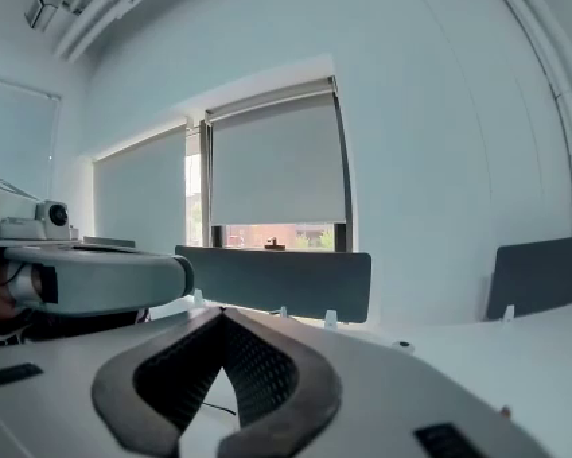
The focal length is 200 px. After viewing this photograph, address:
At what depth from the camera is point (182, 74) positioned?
33.59 inches

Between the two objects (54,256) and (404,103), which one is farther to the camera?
(404,103)

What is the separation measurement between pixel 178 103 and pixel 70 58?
1.681m

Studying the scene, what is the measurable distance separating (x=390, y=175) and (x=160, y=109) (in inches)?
47.11

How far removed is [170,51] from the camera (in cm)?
86.3

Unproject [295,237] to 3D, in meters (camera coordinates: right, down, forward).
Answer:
(0.051, 0.047, 1.104)

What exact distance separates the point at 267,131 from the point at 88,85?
6.688 ft

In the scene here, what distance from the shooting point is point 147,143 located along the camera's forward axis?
1.122 meters

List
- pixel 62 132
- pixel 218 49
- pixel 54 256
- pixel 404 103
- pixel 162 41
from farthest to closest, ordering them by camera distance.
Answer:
pixel 62 132 > pixel 162 41 > pixel 218 49 > pixel 404 103 > pixel 54 256

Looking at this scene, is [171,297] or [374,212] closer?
[171,297]

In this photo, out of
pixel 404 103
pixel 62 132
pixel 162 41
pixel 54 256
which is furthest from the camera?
pixel 62 132

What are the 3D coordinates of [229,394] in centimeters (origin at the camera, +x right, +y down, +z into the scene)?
(-10.3, 37.3, 38.1)

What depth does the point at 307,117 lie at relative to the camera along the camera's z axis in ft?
3.045

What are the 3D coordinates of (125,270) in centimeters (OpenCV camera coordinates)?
(-6.9, 2.0, 7.1)

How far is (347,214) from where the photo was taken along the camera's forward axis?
3.106 ft

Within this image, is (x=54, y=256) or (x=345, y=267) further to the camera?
(x=345, y=267)

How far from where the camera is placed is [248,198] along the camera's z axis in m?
1.031

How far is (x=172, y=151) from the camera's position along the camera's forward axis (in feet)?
3.501

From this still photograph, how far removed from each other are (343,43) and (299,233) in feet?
2.972

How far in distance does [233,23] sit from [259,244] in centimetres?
125.3

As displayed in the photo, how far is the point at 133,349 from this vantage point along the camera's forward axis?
0.056 meters

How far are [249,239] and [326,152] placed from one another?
0.621 m

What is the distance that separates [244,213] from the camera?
104.1cm
